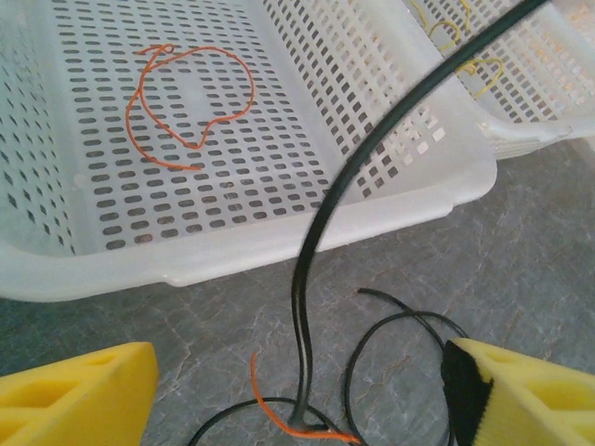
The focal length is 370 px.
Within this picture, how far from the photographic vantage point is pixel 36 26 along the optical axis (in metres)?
0.257

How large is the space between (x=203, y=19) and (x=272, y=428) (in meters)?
0.344

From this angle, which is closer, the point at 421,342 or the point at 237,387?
the point at 237,387

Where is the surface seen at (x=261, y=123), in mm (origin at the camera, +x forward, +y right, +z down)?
(302, -26, -83)

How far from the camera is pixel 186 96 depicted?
0.287 meters

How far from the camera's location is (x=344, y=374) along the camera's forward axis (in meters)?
0.234

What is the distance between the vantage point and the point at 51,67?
25.1 cm

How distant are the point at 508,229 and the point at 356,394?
242 mm

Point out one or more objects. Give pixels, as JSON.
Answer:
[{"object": "raised black cable", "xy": [321, 214]}]

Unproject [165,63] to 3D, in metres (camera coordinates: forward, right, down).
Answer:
(0.297, -0.104, -0.131)

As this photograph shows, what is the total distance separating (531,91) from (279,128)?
0.315 meters

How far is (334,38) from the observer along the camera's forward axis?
302mm

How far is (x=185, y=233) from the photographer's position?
0.233 metres

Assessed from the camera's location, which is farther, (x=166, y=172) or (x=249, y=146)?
(x=249, y=146)

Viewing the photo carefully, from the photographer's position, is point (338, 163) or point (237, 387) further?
point (338, 163)

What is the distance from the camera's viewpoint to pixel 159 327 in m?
0.208

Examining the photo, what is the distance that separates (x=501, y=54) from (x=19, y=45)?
1.584ft

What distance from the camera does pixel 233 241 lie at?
13.3 cm
